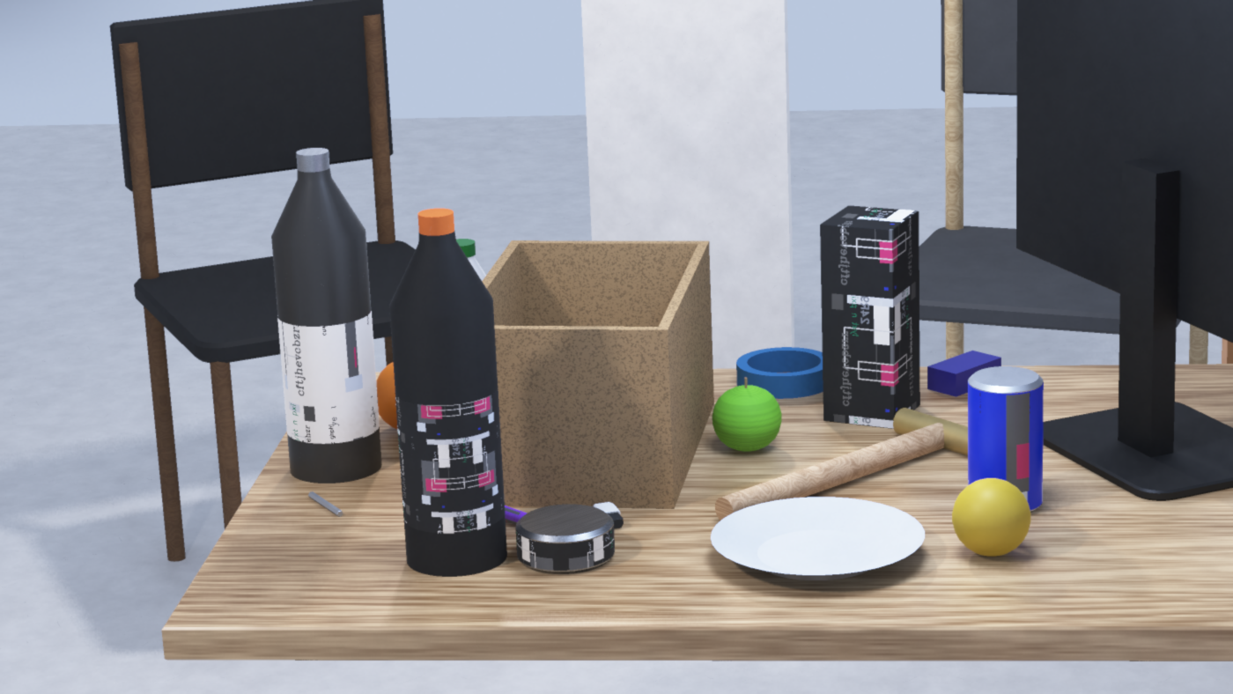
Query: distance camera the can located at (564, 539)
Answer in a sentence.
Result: It's roughly 232 cm from the lens.
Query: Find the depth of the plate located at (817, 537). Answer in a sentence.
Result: That's 238 cm.
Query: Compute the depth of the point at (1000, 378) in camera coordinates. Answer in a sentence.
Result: Its depth is about 241 cm.
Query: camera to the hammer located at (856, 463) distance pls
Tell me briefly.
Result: 251 cm from the camera.
